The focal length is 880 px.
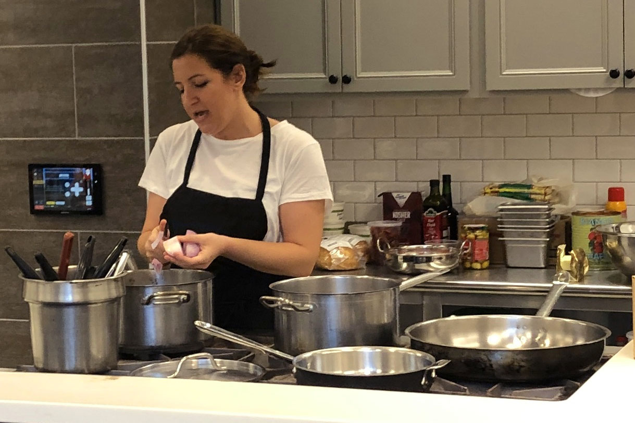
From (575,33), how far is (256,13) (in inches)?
50.9

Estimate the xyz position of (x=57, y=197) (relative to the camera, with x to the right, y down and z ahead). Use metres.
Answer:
(-1.09, -0.06, 3.68)

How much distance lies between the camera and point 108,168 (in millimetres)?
3590

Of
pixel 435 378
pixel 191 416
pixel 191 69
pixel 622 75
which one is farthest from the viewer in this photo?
pixel 622 75

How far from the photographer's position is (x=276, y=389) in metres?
1.34

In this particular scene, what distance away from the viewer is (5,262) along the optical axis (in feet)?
12.5

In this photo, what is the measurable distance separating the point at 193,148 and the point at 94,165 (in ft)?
4.20

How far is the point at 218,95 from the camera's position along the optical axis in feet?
7.72

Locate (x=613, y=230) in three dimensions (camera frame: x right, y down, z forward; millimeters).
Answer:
(1104, 72, 3275)

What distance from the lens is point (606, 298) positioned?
3.12 metres

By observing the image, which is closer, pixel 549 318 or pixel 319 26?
pixel 549 318

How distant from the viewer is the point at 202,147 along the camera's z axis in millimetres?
2459

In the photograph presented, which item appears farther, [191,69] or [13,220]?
[13,220]

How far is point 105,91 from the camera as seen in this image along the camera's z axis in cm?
358

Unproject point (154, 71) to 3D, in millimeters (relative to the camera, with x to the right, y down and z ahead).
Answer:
(-639, -551, 3459)

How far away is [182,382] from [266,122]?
118 cm

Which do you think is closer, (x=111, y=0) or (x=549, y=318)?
(x=549, y=318)

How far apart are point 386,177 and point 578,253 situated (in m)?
1.03

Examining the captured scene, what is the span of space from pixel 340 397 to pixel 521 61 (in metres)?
2.41

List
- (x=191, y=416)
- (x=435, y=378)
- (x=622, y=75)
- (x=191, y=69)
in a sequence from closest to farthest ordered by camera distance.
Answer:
(x=191, y=416) < (x=435, y=378) < (x=191, y=69) < (x=622, y=75)

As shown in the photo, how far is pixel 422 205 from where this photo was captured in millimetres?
3725

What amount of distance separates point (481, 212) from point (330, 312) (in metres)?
2.11

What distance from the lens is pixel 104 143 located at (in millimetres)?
3596
